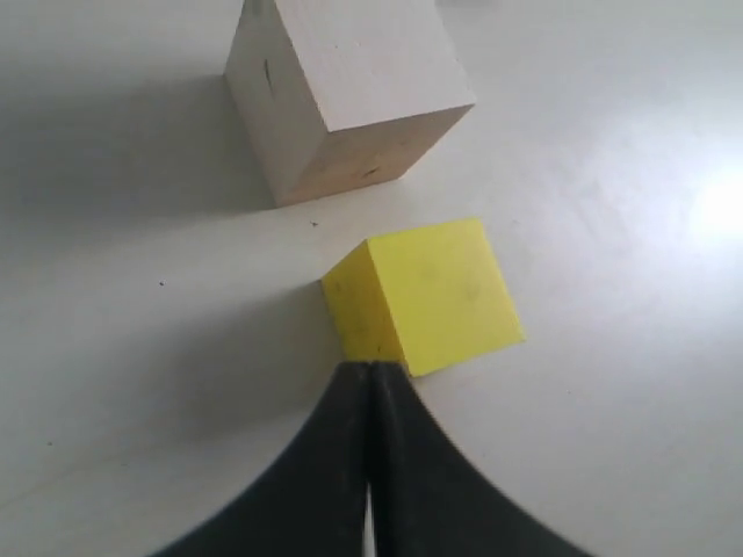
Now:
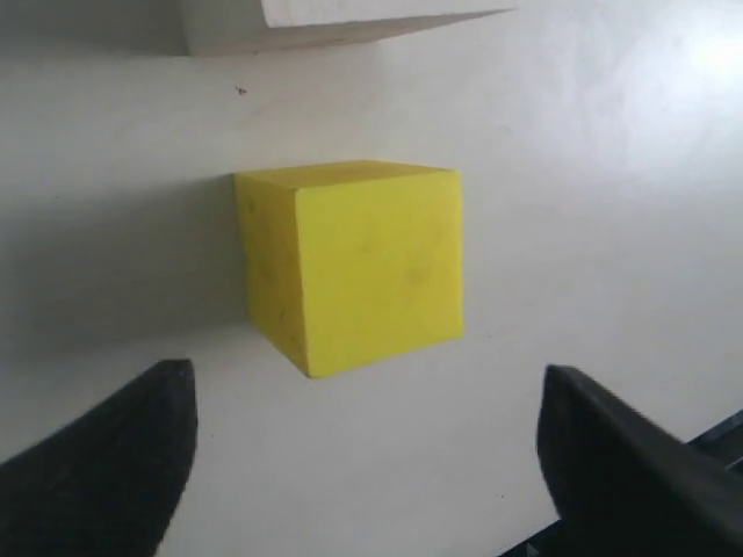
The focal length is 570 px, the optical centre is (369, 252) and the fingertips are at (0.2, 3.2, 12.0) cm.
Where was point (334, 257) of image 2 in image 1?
[406, 282]
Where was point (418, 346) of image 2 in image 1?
[492, 349]
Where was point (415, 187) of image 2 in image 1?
[450, 228]
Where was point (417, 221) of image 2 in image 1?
[459, 252]
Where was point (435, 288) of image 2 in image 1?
[490, 302]
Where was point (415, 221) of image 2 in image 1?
[457, 252]
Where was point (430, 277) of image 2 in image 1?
[481, 294]
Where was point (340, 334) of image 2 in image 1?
[426, 341]
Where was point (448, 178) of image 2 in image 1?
[472, 220]
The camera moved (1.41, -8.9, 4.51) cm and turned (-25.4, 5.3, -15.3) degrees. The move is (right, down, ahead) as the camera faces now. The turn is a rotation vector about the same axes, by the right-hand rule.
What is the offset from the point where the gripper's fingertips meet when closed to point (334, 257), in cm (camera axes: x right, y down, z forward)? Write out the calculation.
Same point in image 1: (406, 282)
Lens distortion: small
With the camera's turn undone = (406, 282) rotated by (25.4, -5.3, 15.3) degrees = (380, 23)
Parallax in y = 23 - 257 = -234 px
Pixels from centre = 23 - 252 = -229 px
Depth = (focal length * move down - pixels from centre * move ahead) / parallax = (570 * (-8.9) - (-229) * 4.51) / (-234) = (-5073 - (-1032.79)) / (-234) = -4040.21 / (-234) = 17.3 cm
Right of the camera = (x - centre x) * depth / focal length = (334 - 369) * 17.3 / 570 = -1.1 cm
Down from the camera = (y - centre y) * depth / focal length = (257 - 252) * 17.3 / 570 = 0.2 cm
From the fingertips = (right, down, depth) - fingertips = (-1.1, 0.2, 17.3) - (0.2, 3.2, 12.0) = (-1.3, -3.0, 5.3) cm
Between the fingers? no
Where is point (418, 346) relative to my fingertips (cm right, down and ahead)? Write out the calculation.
Same point in image 1: (492, 349)
Lens distortion: small
With the camera's turn undone = (492, 349) rotated by (25.4, -5.3, 15.3) degrees = (443, 117)
Parallax in y = 117 - 346 = -229 px
Pixels from centre = 117 - 252 = -135 px
Depth = (focal length * move down - pixels from centre * move ahead) / parallax = (570 * (-8.9) - (-135) * 4.51) / (-229) = (-5073 - (-608.85)) / (-229) = -4464.15 / (-229) = 19.5 cm
Right of the camera = (x - centre x) * depth / focal length = (418 - 369) * 19.5 / 570 = 1.7 cm
Down from the camera = (y - centre y) * depth / focal length = (346 - 252) * 19.5 / 570 = 3.2 cm
From the fingertips = (right, down, depth) - fingertips = (1.7, 3.2, 19.5) - (0.2, 3.2, 12.0) = (1.5, 0.0, 7.5) cm
Between the fingers? no
